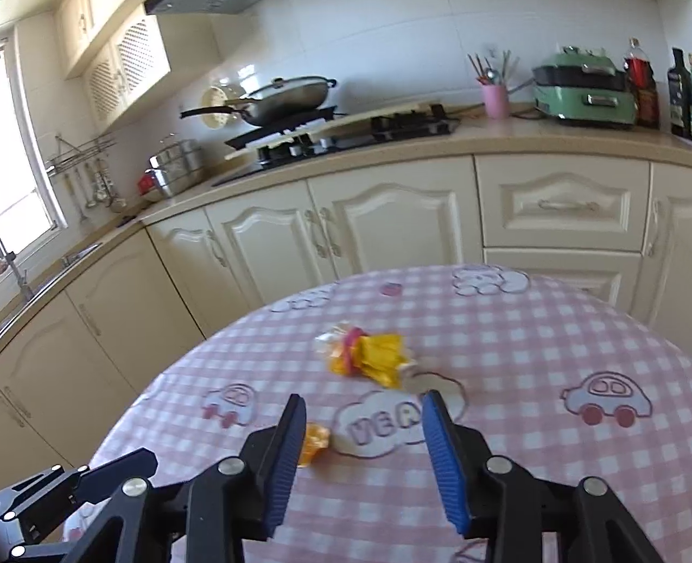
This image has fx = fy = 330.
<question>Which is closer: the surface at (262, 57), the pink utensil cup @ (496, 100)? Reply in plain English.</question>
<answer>Between the surface at (262, 57) and the pink utensil cup @ (496, 100), the one closer to the camera is the pink utensil cup @ (496, 100).</answer>
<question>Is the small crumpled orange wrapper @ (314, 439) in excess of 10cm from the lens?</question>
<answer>Yes</answer>
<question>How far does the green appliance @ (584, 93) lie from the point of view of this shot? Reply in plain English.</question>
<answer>The green appliance @ (584, 93) lies at roughly 52.2cm from the camera.</answer>
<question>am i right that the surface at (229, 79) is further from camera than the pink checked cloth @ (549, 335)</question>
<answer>Yes</answer>
